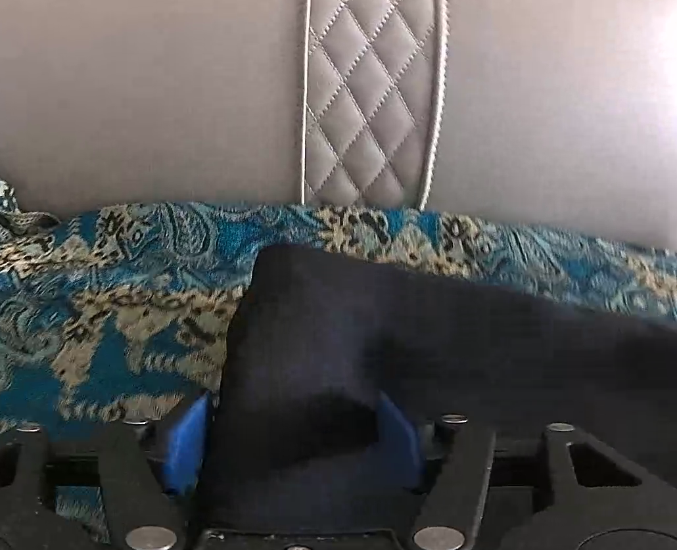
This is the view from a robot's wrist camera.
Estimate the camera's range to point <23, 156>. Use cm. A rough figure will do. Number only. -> 30
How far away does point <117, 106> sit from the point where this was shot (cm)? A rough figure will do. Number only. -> 29
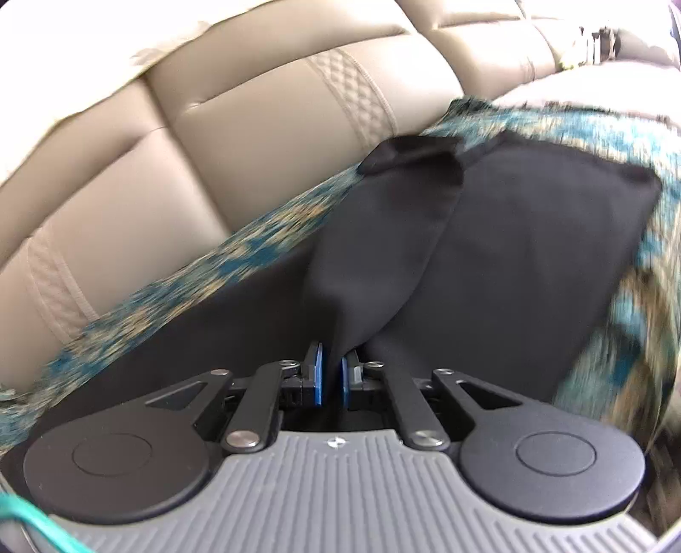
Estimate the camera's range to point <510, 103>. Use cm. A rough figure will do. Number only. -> 59
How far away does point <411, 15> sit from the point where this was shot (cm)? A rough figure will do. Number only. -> 63
